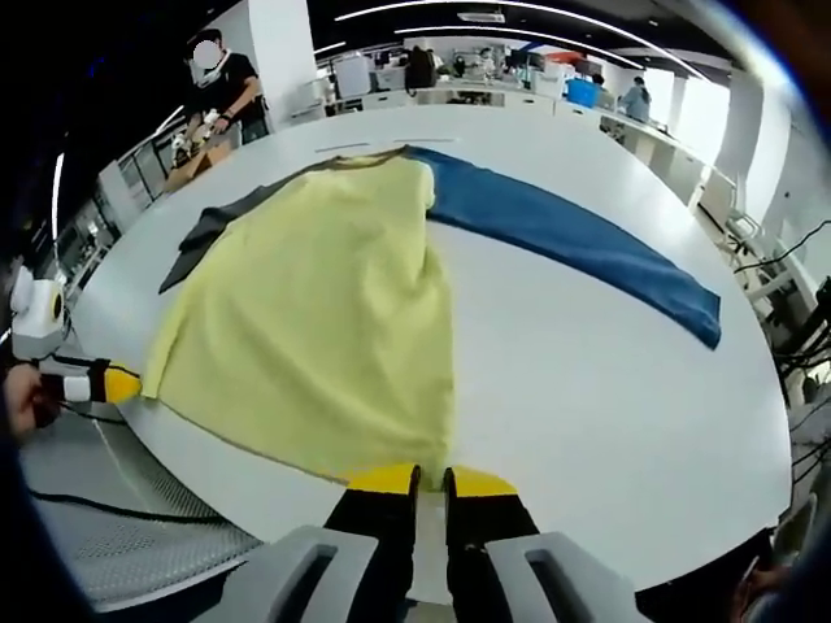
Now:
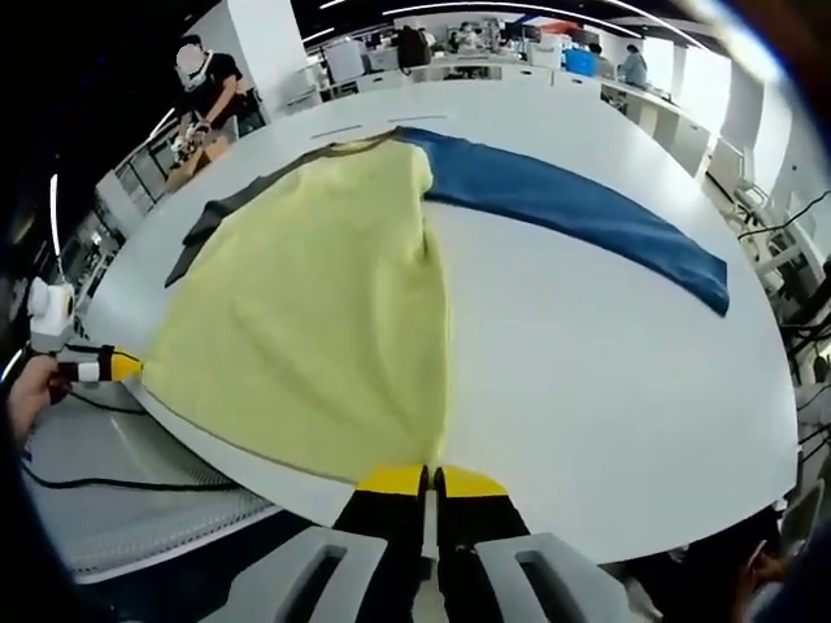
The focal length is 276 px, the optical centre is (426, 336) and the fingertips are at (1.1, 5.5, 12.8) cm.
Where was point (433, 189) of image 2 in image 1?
[434, 209]
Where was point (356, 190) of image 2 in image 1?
[362, 204]
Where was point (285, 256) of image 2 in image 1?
[288, 266]
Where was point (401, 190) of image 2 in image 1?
[408, 206]
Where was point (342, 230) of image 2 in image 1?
[346, 244]
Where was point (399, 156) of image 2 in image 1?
[407, 173]
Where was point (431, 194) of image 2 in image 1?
[433, 213]
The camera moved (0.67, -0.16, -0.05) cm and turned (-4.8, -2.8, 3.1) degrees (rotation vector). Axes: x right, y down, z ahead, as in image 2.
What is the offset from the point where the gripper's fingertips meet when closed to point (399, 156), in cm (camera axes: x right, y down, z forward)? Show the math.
Match in image 1: (407, 173)
Lens distortion: too large to triangulate
Estimated depth ≈ 24.0 cm
Right of the camera ≈ -2.8 cm
Down from the camera ≈ -18.6 cm
From the fingertips = (right, down, depth) − fingertips = (-2.8, -18.6, 24.0) − (1.1, 5.5, 12.8) = (-3.9, -24.1, 11.2) cm
Between the fingers? no
